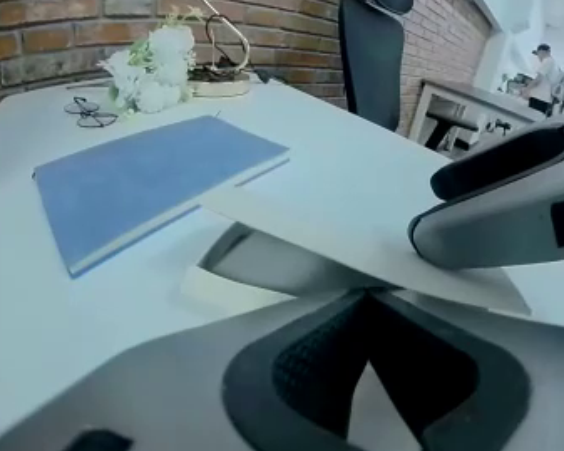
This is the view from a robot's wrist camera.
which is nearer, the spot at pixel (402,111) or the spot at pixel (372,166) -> spot at pixel (372,166)
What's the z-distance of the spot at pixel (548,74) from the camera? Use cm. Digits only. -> 156.9
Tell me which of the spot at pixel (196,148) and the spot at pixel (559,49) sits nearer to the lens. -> spot at pixel (196,148)
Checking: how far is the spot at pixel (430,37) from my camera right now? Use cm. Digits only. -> 105.7
